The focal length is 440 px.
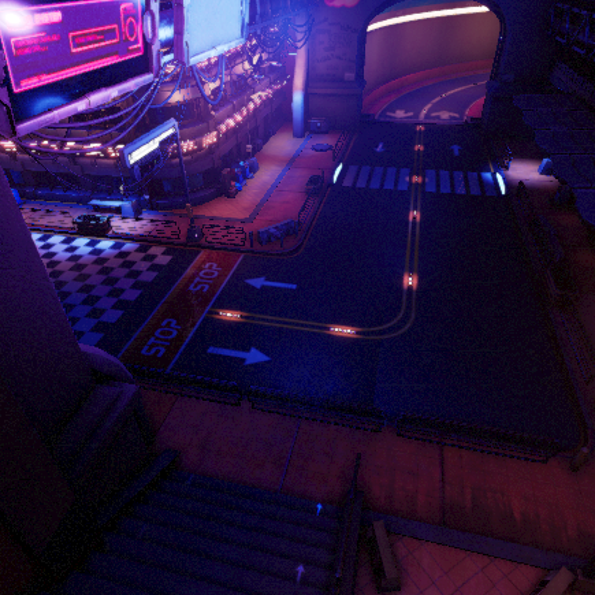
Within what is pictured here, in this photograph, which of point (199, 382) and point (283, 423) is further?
point (199, 382)

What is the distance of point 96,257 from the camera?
26.4 metres

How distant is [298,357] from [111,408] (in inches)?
354

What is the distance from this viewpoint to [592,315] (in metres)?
20.8

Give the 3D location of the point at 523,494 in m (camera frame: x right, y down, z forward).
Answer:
(7.03, 6.17, 13.80)

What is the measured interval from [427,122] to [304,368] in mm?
38668

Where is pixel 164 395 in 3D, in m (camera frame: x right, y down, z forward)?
(-5.31, 3.93, 17.25)

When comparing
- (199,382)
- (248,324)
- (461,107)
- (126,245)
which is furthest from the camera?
(461,107)

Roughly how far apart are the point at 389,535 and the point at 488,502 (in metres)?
3.38

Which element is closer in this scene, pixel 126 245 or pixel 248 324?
pixel 248 324

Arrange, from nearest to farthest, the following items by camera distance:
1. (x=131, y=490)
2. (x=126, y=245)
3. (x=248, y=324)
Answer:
(x=131, y=490)
(x=248, y=324)
(x=126, y=245)

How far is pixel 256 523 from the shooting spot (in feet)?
40.3

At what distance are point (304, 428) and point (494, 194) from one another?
24.8 m

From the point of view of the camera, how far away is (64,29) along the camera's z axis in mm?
10502

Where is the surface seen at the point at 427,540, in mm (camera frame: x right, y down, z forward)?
(3726, 7029, 12632)

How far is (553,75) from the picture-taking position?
3765cm

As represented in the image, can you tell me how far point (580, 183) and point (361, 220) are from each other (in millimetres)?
13056

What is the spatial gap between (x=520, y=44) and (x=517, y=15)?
2237mm

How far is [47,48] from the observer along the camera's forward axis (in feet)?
33.2

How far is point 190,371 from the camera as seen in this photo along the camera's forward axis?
18589mm

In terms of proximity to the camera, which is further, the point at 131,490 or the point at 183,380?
the point at 183,380

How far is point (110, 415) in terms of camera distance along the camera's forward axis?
11.6 m

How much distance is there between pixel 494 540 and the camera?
41.3ft
